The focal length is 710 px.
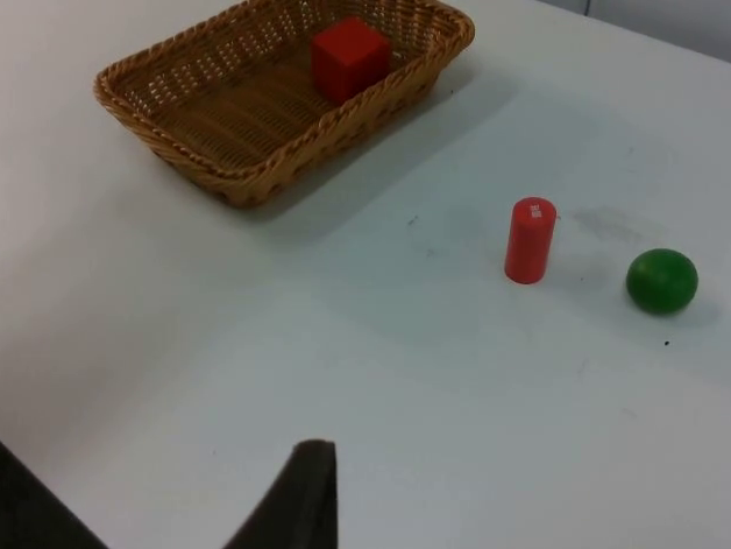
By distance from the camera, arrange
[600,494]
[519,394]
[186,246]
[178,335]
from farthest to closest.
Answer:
[186,246] > [178,335] > [519,394] > [600,494]

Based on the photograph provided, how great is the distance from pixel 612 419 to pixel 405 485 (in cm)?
13.6

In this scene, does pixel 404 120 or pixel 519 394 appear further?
pixel 404 120

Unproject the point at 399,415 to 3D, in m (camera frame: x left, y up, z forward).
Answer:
(-0.022, -0.089, 0.444)

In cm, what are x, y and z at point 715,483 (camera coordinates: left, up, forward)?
(-20.0, -12.0, 40.7)

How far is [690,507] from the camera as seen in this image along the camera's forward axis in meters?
0.40

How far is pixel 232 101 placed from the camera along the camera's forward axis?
656 millimetres

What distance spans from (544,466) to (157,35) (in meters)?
0.59

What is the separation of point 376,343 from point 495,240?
0.13 m

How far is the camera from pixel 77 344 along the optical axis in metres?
0.49

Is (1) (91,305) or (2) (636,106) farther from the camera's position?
(2) (636,106)

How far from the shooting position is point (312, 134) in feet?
1.79

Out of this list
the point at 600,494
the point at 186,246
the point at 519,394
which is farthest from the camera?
the point at 186,246

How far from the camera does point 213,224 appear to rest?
56.8cm

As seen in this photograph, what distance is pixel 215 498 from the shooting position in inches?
16.23

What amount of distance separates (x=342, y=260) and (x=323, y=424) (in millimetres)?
142

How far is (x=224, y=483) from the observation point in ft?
1.37

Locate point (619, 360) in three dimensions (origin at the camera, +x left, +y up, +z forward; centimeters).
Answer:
(-16.7, -5.7, 46.7)

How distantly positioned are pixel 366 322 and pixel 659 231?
0.24 meters

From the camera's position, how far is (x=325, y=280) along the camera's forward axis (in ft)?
1.72

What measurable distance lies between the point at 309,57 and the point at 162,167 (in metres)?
0.19

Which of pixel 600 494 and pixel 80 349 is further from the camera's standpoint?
pixel 80 349

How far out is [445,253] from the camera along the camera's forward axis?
53.8 cm
